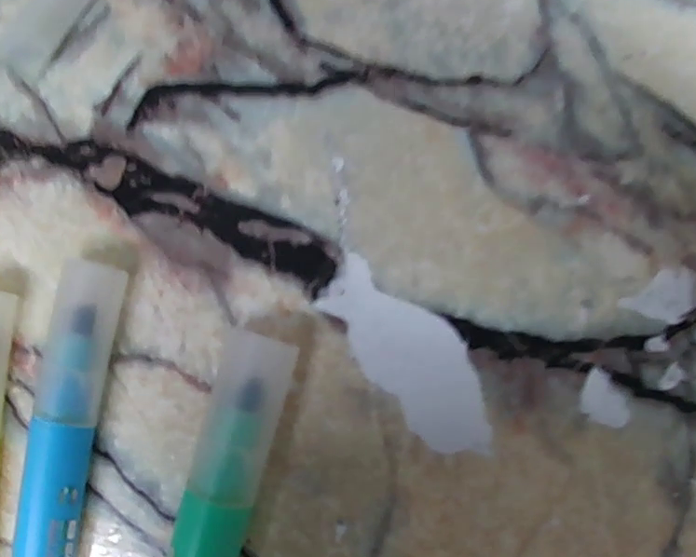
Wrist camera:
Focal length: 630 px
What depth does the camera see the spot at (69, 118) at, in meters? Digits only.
0.142
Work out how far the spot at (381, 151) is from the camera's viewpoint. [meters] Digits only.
0.142
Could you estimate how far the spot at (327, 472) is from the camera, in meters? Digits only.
0.132
